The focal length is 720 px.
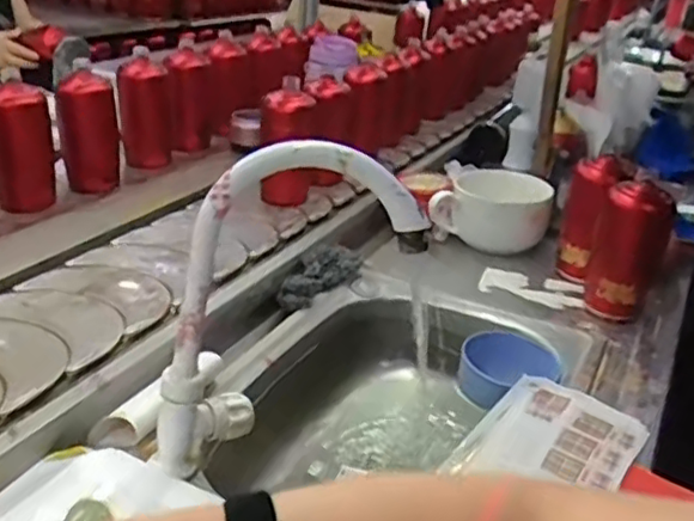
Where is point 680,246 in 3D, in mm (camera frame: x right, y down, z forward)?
(499, -21, 1078)

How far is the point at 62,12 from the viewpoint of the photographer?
8.594 ft

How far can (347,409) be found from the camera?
82.1 centimetres

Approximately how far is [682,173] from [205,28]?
5.166 ft

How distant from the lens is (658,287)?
97.2cm

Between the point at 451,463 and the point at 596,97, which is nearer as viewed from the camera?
the point at 451,463

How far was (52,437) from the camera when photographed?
2.038ft

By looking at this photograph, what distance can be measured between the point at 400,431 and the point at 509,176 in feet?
1.802

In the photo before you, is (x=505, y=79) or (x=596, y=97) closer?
(x=596, y=97)

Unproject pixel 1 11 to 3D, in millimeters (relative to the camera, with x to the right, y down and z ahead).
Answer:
(-816, -590, 1703)

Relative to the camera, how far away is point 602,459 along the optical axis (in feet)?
2.137

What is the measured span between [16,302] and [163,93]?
53.0cm

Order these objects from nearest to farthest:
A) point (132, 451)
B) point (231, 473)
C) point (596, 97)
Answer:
1. point (132, 451)
2. point (231, 473)
3. point (596, 97)

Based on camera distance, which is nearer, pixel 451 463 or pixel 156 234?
pixel 451 463

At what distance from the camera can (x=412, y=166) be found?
1422 millimetres

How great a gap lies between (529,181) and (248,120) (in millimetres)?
492

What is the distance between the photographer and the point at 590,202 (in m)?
1.025

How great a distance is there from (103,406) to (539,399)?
428 millimetres

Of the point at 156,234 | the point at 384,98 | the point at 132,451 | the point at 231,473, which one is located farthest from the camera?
the point at 384,98

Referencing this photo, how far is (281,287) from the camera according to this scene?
895mm

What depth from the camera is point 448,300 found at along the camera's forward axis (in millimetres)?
957

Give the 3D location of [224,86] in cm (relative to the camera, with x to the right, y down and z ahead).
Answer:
(-23.1, -32.9, 135.9)

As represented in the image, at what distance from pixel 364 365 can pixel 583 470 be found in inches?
12.22
